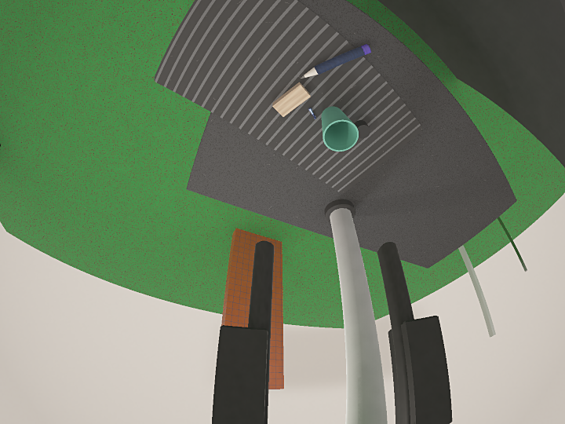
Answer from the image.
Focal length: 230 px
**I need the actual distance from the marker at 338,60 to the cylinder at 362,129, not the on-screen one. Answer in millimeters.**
It's about 154 mm.

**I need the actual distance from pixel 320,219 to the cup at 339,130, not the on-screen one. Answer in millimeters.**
It's about 316 mm.

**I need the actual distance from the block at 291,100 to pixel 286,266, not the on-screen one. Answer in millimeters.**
It's about 2489 mm.

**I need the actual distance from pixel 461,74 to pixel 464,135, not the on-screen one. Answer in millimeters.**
It's about 931 mm.

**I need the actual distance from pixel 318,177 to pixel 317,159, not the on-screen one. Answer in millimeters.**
It's about 54 mm.

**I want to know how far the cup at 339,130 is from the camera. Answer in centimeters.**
That's 44.4 cm.

